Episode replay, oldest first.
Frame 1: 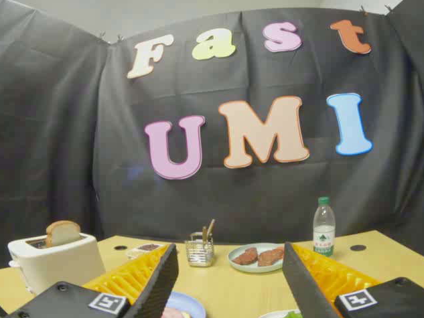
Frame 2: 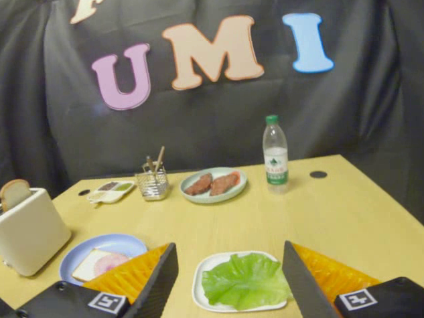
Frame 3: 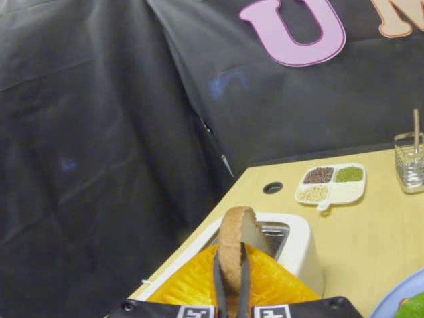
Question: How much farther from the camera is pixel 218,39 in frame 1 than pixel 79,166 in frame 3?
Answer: 18.8 inches.

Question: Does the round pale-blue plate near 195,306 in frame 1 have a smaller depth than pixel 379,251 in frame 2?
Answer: No.

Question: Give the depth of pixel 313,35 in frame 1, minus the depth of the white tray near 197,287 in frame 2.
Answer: 22.6 inches.

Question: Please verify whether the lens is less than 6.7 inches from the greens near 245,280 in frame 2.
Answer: No.

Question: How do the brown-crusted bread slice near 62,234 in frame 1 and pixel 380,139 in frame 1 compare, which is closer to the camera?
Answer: The brown-crusted bread slice near 62,234 in frame 1.

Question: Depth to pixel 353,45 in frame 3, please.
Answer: 18.0 inches.

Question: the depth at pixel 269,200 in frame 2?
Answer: 21.8 inches.

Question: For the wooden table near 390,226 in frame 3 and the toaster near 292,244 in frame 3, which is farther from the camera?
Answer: The wooden table.

